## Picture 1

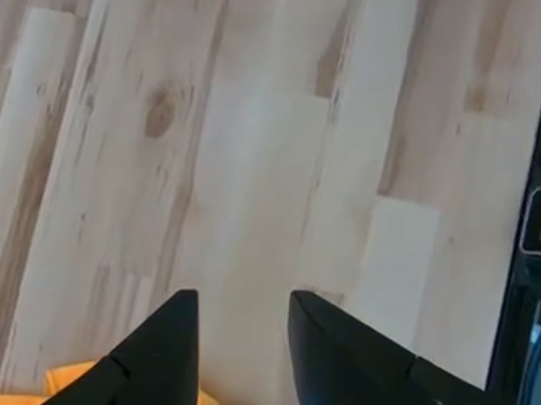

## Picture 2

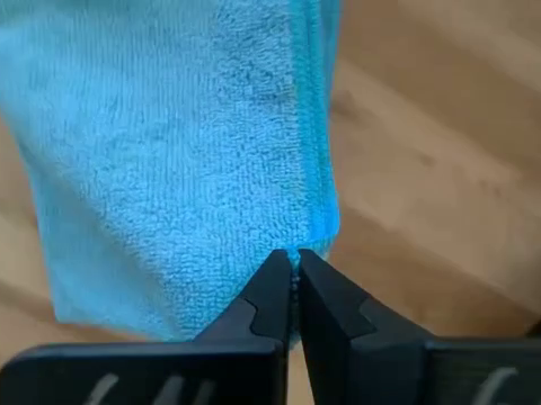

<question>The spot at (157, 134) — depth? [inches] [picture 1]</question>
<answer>13.8</answer>
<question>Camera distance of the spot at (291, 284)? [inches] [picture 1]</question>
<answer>13.7</answer>
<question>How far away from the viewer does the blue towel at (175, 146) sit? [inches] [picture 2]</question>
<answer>5.2</answer>
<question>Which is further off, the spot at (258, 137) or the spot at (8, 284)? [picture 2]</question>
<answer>spot at (8, 284)</answer>
